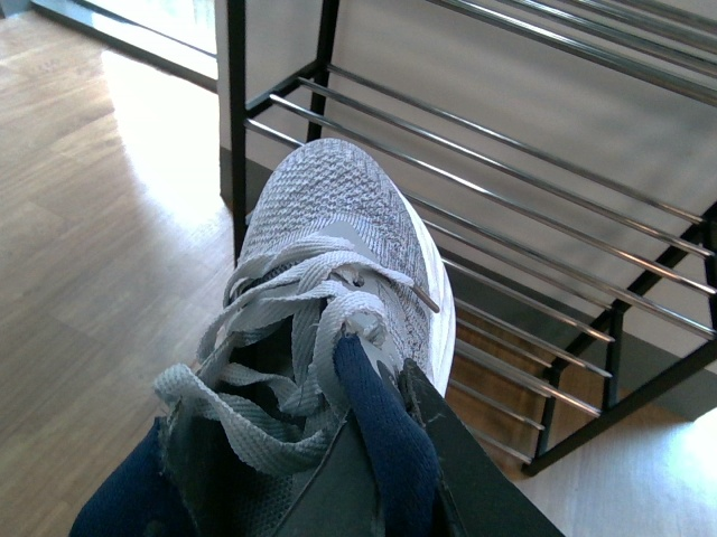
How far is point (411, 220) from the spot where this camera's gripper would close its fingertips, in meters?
0.10

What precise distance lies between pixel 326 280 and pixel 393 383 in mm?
36

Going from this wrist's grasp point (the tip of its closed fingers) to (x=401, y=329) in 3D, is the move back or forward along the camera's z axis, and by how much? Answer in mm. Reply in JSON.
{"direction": "forward", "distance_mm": 39}

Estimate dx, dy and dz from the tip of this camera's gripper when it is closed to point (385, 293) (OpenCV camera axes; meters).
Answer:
(0.001, -0.016, 0.038)

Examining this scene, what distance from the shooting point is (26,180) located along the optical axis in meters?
0.93

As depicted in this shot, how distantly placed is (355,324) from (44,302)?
2.762 feet

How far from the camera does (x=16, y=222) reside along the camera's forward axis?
849 millimetres

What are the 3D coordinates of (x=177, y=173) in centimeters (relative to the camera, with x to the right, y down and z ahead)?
(-41.3, -22.8, 101.4)

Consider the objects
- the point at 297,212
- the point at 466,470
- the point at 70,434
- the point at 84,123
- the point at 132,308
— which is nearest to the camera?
the point at 466,470

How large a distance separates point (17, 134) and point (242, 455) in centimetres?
124.9

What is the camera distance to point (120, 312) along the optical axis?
29.71 inches

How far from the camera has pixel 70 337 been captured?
2.330 feet

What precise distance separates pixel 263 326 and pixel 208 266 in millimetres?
787

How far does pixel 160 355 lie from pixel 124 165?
52.3cm

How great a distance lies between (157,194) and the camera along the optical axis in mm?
962

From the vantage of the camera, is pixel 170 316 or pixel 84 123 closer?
pixel 170 316

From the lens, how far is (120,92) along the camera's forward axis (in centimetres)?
119.7

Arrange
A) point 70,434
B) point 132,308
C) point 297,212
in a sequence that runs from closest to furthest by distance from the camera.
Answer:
point 297,212
point 70,434
point 132,308

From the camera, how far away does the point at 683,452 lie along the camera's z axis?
2.454ft

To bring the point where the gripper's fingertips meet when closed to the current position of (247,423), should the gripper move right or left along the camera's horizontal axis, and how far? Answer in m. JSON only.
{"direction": "left", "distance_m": 0.029}

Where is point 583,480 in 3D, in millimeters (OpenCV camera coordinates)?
(345, 319, 681)

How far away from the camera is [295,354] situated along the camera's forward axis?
10.7 cm

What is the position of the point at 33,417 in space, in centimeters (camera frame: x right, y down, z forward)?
(-45.9, 20.4, 62.3)

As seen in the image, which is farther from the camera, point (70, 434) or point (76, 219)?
point (76, 219)

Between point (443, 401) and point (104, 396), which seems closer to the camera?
point (443, 401)

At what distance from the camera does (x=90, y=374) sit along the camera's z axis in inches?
26.65

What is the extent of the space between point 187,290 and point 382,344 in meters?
0.78
